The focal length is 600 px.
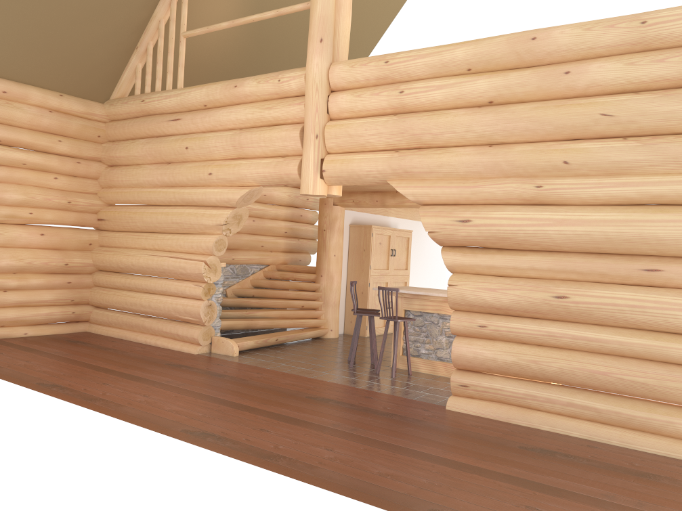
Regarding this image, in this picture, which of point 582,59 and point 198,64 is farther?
point 198,64

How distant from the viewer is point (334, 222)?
12.5m

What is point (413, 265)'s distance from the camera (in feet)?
51.6

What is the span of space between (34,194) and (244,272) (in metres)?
4.14

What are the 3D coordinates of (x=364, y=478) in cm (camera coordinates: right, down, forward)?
(19, 180, 483)

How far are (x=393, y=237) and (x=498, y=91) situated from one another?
6710 millimetres

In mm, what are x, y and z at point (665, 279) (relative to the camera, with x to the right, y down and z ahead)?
(3273, 246, 6054)

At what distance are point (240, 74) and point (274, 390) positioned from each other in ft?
26.4

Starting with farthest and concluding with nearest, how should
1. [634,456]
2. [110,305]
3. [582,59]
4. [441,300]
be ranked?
[110,305]
[441,300]
[582,59]
[634,456]

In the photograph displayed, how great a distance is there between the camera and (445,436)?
6.10 meters

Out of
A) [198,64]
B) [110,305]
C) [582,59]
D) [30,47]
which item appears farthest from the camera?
[198,64]

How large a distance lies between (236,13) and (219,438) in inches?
361

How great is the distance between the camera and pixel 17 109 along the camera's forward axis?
33.4 ft

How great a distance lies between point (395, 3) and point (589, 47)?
9063 mm

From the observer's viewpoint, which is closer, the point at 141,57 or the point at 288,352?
the point at 288,352

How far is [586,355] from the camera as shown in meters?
6.42

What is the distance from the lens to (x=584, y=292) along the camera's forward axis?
6.40m

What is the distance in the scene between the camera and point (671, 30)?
6047 millimetres

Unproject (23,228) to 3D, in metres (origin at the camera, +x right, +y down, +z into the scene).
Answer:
(-5.58, -0.48, 10.55)

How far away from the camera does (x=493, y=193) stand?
23.1 ft

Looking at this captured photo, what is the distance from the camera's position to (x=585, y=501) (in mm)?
4624

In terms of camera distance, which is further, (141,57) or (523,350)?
(141,57)

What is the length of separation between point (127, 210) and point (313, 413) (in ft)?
20.7
